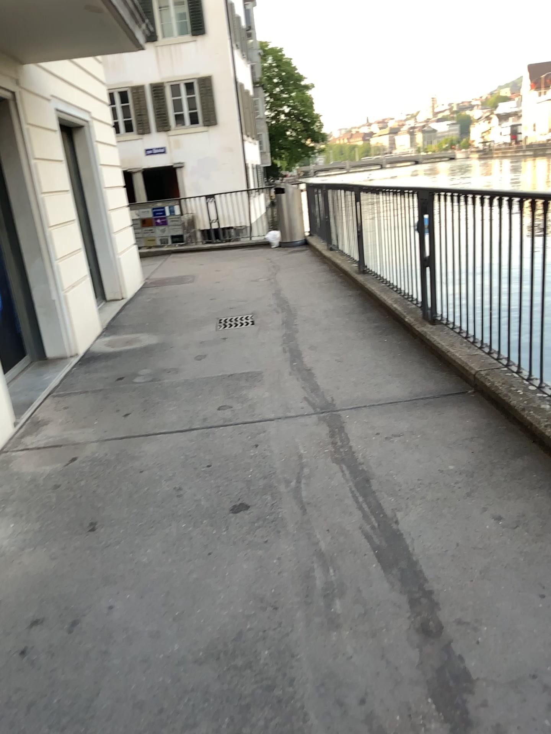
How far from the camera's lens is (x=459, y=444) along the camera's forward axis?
2984mm

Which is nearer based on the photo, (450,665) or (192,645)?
(450,665)

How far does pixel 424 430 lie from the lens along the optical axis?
3.18 meters

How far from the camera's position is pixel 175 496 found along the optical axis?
2814 millimetres

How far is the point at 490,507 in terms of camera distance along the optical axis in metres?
2.44

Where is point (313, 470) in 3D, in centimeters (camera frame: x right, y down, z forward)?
(17, 50, 292)

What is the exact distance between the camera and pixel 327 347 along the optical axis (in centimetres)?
477

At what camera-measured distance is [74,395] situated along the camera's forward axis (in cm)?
431

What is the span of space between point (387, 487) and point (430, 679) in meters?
1.05

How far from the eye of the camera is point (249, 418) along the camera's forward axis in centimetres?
362

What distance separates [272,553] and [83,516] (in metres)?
0.94

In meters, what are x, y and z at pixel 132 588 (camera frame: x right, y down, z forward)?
(-0.52, 0.81, 2.21)

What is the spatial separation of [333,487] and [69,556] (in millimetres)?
1144

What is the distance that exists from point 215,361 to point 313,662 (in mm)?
3155

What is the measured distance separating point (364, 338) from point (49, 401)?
7.94 ft

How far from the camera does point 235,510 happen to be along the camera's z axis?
264 cm

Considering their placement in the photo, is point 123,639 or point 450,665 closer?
point 450,665

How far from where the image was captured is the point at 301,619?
196cm

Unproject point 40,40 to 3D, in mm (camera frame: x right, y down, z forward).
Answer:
(-1702, -2340, 4395)

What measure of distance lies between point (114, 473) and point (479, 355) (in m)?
2.19

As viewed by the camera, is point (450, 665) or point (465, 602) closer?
point (450, 665)
